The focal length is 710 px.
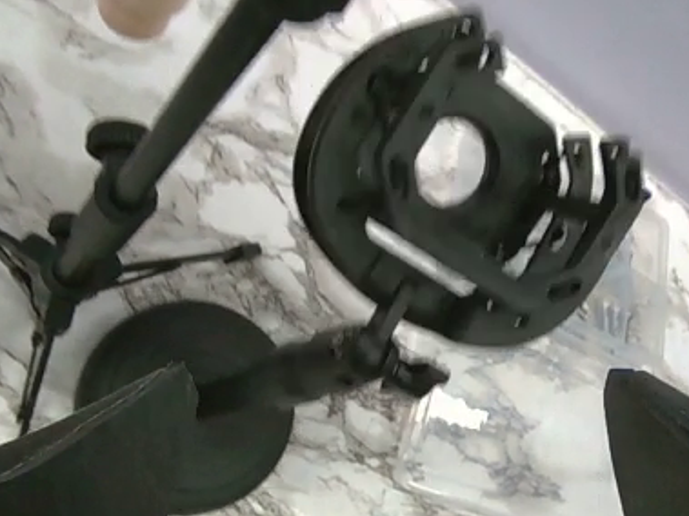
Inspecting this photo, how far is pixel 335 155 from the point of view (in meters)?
0.207

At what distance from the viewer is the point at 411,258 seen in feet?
0.750

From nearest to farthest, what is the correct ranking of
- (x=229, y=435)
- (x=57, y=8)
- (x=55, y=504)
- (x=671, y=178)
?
(x=55, y=504), (x=229, y=435), (x=57, y=8), (x=671, y=178)

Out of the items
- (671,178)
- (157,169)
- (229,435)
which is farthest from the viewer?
(671,178)

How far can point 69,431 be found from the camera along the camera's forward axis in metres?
0.110

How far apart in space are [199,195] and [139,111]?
5.5 centimetres

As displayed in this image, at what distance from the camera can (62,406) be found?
0.352 meters

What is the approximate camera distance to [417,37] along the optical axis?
0.206 meters

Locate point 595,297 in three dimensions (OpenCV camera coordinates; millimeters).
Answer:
(200, 31, 549)

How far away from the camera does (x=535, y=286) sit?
0.686 ft

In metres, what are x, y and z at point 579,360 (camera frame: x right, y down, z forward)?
(0.182, 0.080, 0.533)

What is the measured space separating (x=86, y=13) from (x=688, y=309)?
53.5 cm

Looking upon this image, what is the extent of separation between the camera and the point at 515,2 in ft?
1.844

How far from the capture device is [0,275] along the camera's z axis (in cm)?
35.7

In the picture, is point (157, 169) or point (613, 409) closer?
point (613, 409)

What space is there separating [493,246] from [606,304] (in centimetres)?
33.9

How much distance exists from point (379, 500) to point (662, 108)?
16.48 inches

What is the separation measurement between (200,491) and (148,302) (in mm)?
101

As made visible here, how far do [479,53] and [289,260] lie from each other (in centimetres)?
24.6

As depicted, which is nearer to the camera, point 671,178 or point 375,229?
point 375,229

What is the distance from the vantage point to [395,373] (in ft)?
0.753

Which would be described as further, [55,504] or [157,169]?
[157,169]

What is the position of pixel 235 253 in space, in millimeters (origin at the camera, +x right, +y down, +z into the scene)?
(-60, -2, 414)
